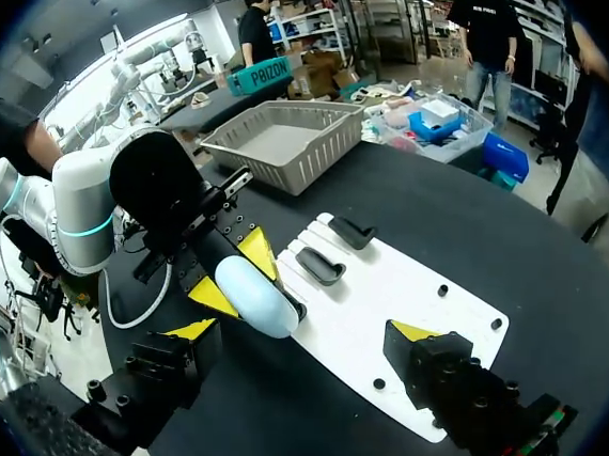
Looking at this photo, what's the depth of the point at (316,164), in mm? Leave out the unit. 390
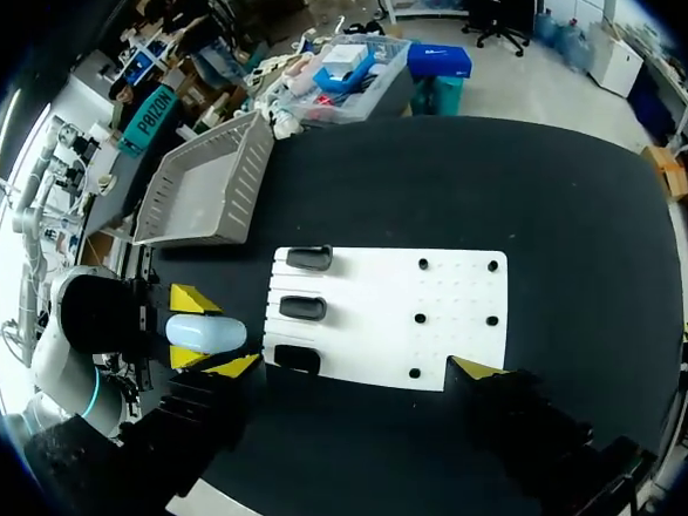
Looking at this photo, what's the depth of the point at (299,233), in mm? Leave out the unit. 348
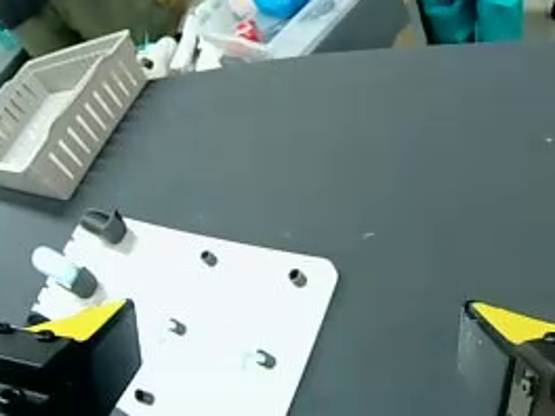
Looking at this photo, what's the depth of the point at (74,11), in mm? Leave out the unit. 898
